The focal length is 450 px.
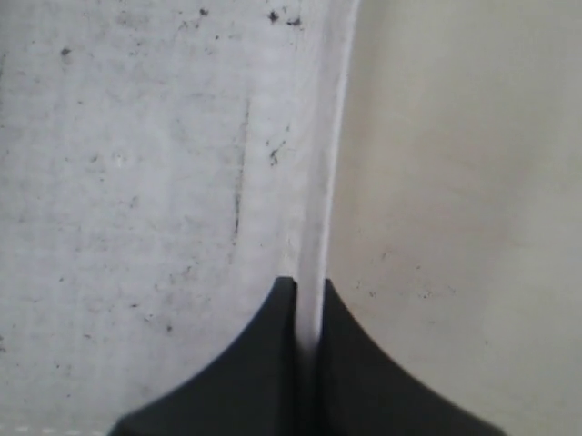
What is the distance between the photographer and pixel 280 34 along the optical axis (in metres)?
0.147

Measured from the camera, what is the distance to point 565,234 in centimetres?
15.5

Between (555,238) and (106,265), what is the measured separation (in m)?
0.152

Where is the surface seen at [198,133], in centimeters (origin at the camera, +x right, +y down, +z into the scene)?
(-3.0, -2.2, 15.0)

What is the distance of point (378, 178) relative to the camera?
0.491ft

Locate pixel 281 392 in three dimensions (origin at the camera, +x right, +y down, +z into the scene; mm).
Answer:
(-1, 28, 66)

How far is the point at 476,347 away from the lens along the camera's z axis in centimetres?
15.4

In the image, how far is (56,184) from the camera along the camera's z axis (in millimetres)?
148

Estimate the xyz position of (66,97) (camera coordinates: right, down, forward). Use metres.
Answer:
(-0.072, -0.033, 0.145)

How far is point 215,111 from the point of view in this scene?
0.490 ft

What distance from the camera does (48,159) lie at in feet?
0.481

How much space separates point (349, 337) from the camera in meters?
0.086

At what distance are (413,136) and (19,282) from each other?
138 mm

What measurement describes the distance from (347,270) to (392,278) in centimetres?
1.5

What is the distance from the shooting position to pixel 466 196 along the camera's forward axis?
15.2cm

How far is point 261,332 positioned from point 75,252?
9.2cm

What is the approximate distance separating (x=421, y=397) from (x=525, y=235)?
108 millimetres

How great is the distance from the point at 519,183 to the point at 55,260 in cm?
15.7
